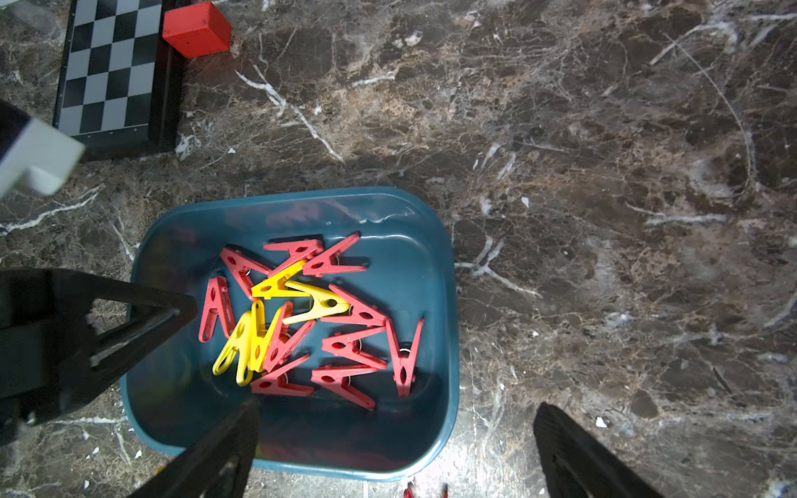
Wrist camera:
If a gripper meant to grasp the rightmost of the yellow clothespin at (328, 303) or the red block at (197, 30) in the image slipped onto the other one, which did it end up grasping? The red block
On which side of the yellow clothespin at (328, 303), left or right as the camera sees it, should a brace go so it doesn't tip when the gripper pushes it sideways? Left
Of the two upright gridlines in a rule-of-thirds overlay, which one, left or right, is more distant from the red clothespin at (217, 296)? Right
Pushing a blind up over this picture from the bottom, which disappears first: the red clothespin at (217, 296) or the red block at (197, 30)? The red clothespin
